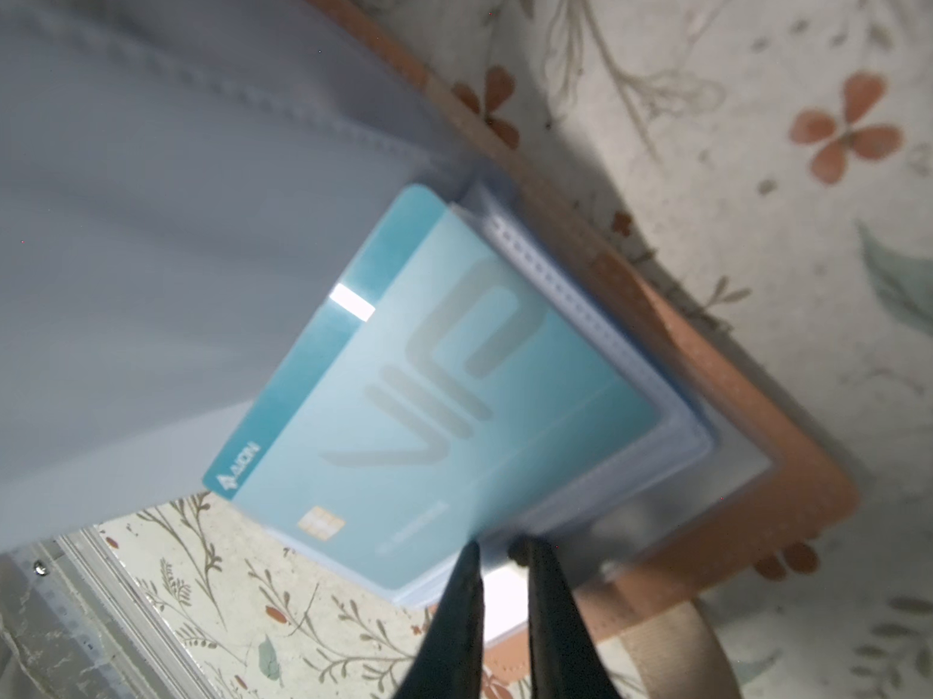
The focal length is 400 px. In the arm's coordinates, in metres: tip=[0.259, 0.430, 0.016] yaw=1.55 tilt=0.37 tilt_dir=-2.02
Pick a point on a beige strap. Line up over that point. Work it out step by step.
Beige strap: pixel (673, 646)
Going straight down, the gripper lands at: (512, 569)
Offset right in the image: about 0.037 m
Offset up in the image: about -0.009 m
Image right, in the arm's axes = (cos(yaw), sin(yaw)) = (cos(1.55), sin(1.55)) = (0.021, 1.000)
Image up, in the arm's axes = (-sin(yaw), cos(yaw)) = (-1.000, 0.021)
Move = offset right * image right + offset up * image up = 0.037 * (0.021, 1.000) + (-0.009) * (-1.000, 0.021) = (0.010, 0.037) m
Target = tip + move = (0.259, 0.430) + (0.010, 0.037) = (0.269, 0.467) m
Distance to move = sqrt(0.010^2 + 0.037^2) = 0.038 m
Lined up before moving (within 0.02 m)? 0.038 >= 0.02, so no
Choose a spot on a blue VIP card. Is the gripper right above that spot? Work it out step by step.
Blue VIP card: pixel (438, 404)
Going straight down, the gripper lands at: (512, 569)
Offset right in the image: about -0.010 m
Offset up in the image: about 0.045 m
Image right, in the arm's axes = (cos(yaw), sin(yaw)) = (cos(1.55), sin(1.55)) = (0.021, 1.000)
Image up, in the arm's axes = (-sin(yaw), cos(yaw)) = (-1.000, 0.021)
Move = offset right * image right + offset up * image up = -0.010 * (0.021, 1.000) + 0.045 * (-1.000, 0.021) = (-0.045, -0.009) m
Target = tip + move = (0.259, 0.430) + (-0.045, -0.009) = (0.214, 0.421) m
Distance to move = sqrt((-0.045)^2 + (-0.009)^2) = 0.046 m
Lined up (within 0.02 m)? 0.046 >= 0.02, so no
